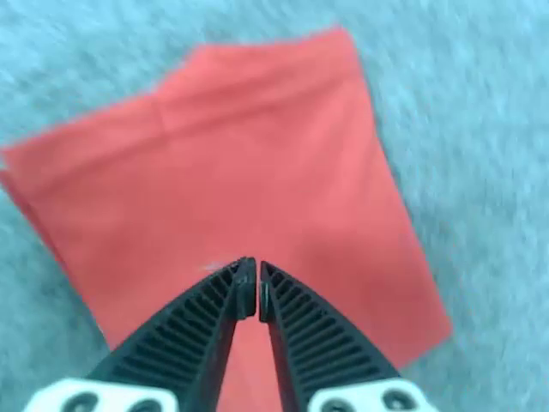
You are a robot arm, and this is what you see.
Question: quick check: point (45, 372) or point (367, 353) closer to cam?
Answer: point (367, 353)

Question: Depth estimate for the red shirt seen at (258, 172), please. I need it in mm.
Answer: about 185 mm

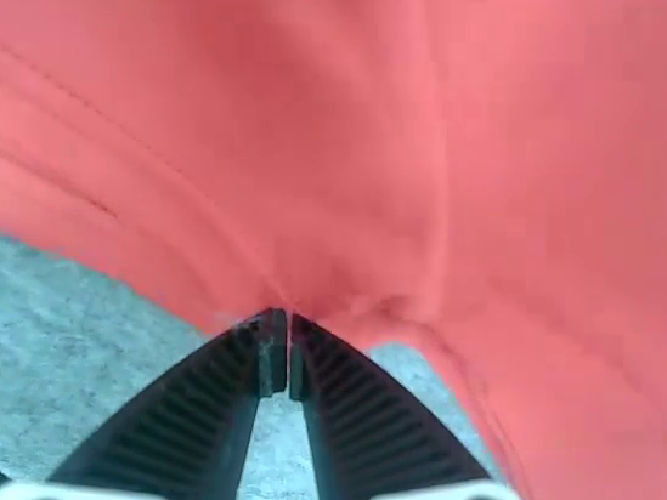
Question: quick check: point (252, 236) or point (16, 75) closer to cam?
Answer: point (16, 75)

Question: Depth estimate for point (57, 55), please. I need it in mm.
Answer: about 110 mm

